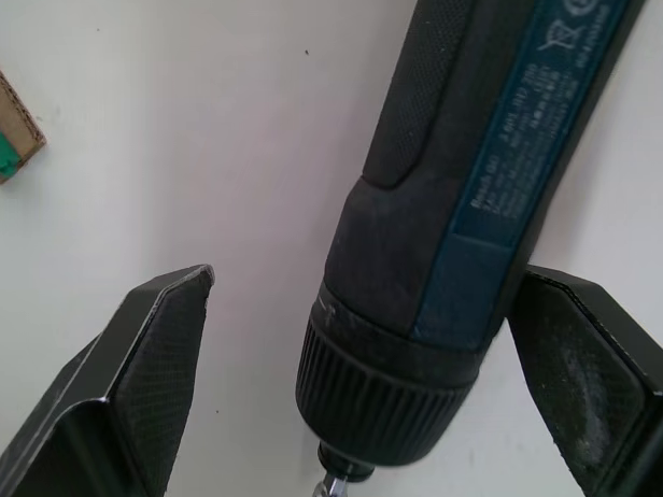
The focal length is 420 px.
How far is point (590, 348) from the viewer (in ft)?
0.23

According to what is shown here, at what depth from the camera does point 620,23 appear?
0.220ft

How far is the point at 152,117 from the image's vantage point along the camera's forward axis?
0.12m

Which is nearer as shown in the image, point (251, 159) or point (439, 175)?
point (439, 175)

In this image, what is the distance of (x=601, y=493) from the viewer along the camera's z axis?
6.8cm

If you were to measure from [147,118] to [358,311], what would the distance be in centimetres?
8.2

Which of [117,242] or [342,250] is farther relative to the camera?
[117,242]

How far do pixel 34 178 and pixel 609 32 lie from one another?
15.6cm

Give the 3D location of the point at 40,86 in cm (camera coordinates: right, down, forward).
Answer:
(-8.6, -4.8, 12.2)

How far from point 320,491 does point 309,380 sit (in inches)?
1.59

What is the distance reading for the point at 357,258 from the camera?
0.282ft

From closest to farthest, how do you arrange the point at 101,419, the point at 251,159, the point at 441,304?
the point at 101,419 → the point at 441,304 → the point at 251,159

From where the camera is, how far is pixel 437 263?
78mm

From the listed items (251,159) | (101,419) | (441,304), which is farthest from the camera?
(251,159)

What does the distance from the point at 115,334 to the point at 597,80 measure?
0.09 metres

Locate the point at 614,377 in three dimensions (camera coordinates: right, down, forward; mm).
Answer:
(44, 20, 64)

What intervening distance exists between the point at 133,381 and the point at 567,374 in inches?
2.92

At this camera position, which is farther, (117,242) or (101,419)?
(117,242)

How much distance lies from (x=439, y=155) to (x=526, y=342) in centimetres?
4.7

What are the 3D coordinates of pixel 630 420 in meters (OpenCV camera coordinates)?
(0.044, 0.025, 0.061)

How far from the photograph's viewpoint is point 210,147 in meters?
0.12

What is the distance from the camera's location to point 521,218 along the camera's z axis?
3.03 inches

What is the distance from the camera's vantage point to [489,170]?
73 mm
